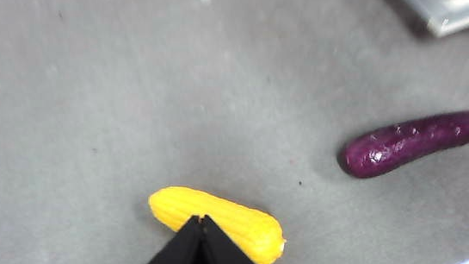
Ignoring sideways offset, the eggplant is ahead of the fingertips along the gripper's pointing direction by 23 cm.
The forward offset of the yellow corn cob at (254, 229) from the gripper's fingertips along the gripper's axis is 19 cm.
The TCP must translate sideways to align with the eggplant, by 17 cm to the right.
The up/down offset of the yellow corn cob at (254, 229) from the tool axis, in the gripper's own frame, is 11 cm down.
